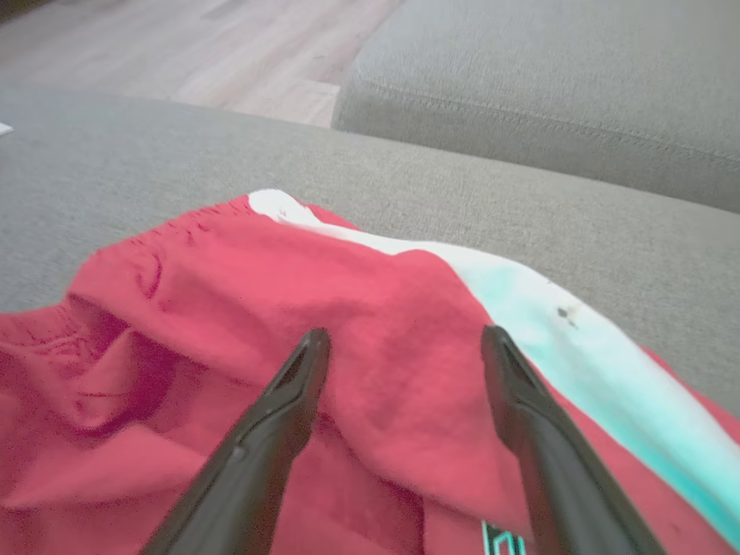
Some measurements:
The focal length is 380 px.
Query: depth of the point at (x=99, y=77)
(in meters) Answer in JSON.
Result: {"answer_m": 1.202}
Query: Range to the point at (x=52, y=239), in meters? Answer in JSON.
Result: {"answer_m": 0.199}
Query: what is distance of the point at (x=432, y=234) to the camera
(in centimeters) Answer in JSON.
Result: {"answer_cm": 19.1}
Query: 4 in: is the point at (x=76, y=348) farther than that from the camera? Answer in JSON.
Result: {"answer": true}
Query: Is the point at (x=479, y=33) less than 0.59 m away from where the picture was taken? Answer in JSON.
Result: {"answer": true}
